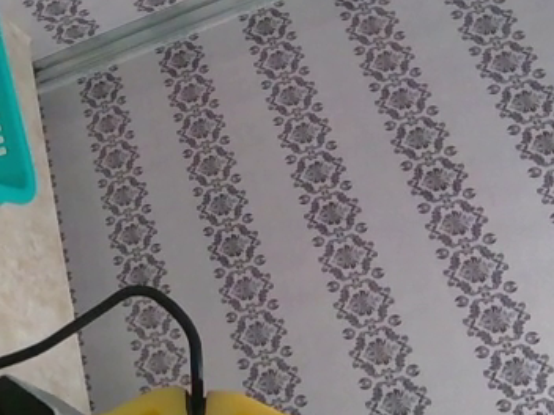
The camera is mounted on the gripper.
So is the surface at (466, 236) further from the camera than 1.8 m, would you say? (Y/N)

N

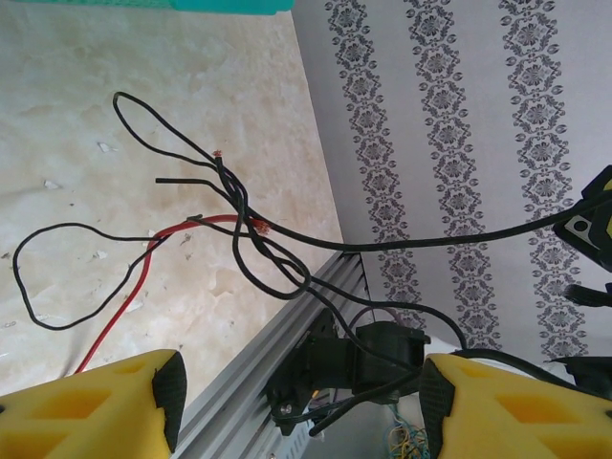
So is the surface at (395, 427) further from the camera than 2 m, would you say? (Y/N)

N

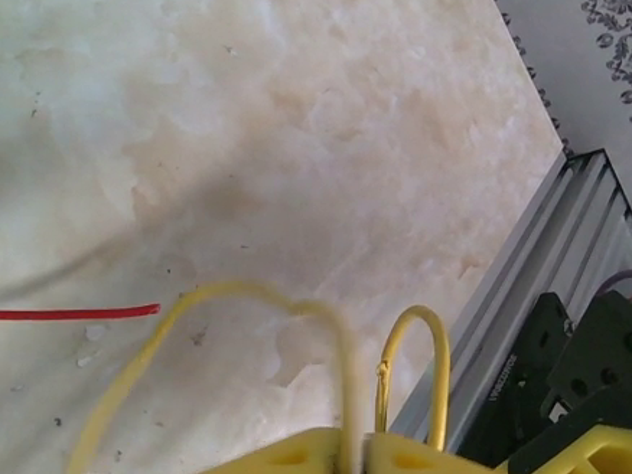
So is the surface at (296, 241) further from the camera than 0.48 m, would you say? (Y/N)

N

